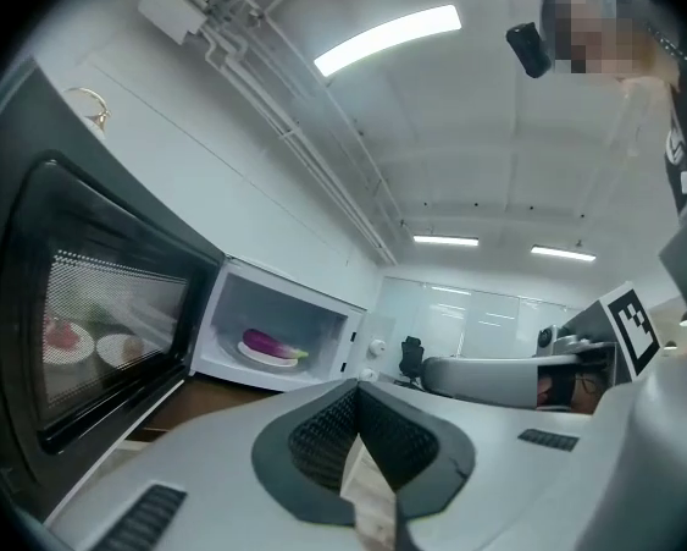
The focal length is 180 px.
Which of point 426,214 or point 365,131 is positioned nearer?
point 365,131

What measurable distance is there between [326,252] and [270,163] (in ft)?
5.42

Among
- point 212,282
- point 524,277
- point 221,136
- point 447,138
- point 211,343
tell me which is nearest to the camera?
point 212,282

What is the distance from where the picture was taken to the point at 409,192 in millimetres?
3357

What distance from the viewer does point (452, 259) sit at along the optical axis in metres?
3.82

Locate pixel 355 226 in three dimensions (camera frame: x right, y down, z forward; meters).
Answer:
(0.244, -1.018, 3.764)

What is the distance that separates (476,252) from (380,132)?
3.21 m

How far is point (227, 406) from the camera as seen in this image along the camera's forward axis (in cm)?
24.8

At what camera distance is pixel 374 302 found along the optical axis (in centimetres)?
442.4

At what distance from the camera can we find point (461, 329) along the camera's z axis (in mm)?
3180

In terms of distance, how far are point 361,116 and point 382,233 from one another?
238.6cm

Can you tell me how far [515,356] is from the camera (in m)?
2.42

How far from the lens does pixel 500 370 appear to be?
0.08m

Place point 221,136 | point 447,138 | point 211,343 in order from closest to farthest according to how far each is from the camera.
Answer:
1. point 211,343
2. point 221,136
3. point 447,138

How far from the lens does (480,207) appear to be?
2921 millimetres

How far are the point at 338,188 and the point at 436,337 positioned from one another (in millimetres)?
3343

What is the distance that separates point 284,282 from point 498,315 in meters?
4.14

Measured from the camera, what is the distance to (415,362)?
10.153ft

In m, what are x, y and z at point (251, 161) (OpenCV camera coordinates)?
(-1.166, -1.426, 2.035)

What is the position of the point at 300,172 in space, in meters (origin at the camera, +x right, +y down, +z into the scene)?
(-0.664, -1.552, 2.603)

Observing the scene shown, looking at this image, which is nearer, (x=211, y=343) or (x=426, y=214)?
(x=211, y=343)

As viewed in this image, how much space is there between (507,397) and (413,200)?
404.4 cm

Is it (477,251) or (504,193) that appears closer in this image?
(504,193)
